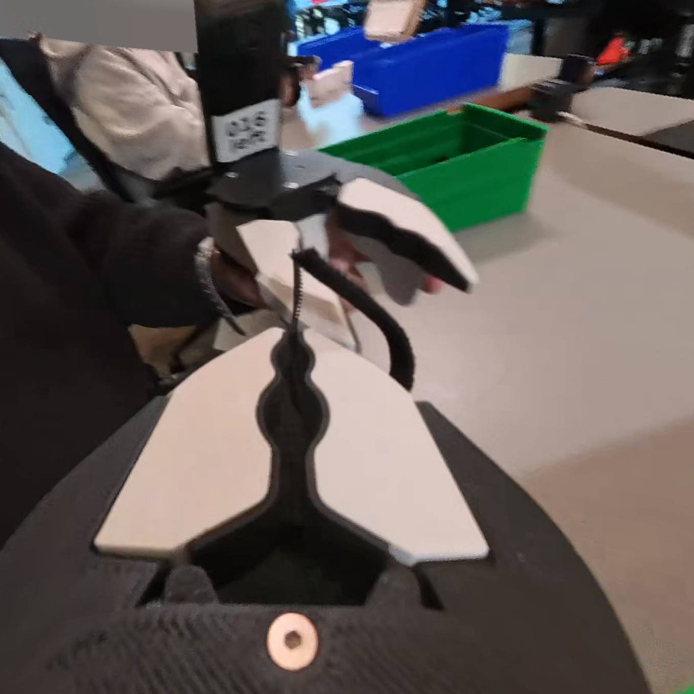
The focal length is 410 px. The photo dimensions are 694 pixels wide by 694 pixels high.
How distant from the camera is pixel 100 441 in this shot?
0.859 ft

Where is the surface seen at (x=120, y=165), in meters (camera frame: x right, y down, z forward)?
(-0.598, -0.472, 1.019)

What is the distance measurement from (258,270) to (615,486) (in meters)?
0.282

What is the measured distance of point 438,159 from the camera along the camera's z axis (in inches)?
28.57

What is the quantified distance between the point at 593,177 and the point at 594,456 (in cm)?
48.9

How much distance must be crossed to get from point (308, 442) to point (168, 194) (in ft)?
3.045

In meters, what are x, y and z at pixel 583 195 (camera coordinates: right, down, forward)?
(0.313, -0.205, 0.616)

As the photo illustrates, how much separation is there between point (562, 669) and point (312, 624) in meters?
0.032

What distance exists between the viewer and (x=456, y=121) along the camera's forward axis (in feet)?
2.300

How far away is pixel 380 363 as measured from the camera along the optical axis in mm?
425

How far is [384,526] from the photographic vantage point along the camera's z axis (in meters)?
0.069

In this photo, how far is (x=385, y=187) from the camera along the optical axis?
0.227 metres

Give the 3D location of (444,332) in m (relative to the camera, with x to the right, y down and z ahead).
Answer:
(0.095, -0.014, 0.446)

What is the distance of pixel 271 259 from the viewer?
18.7 centimetres

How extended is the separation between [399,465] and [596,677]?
1.52 inches

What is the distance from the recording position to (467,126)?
69.7 cm

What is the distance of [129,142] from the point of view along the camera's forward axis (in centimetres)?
96.1
